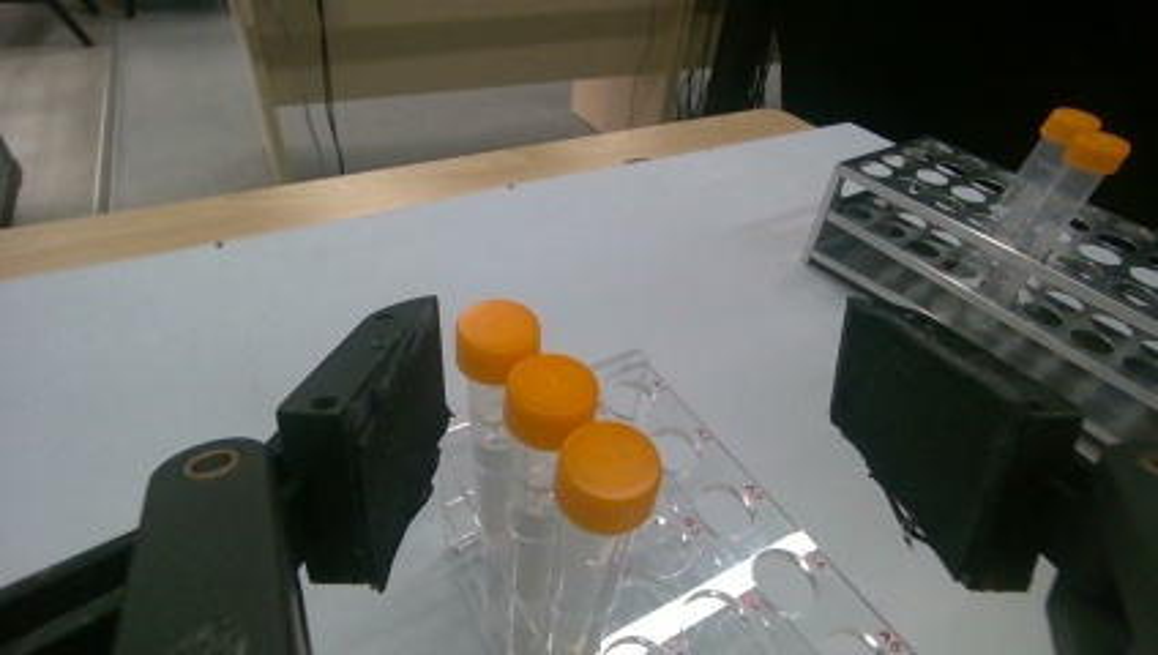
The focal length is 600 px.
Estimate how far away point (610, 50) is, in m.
1.658
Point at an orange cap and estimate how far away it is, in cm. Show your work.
Position in the image: (610, 470)
Opposite edges: (607, 421), (607, 533)
Apparent size = 533 - 421 = 112 px
Actual size ~ 2.2 cm
Distance = focal length * actual size / apparent size = 600 * 2.2 / 112 = 11.8 cm
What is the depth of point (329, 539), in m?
0.072
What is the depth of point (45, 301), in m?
0.309
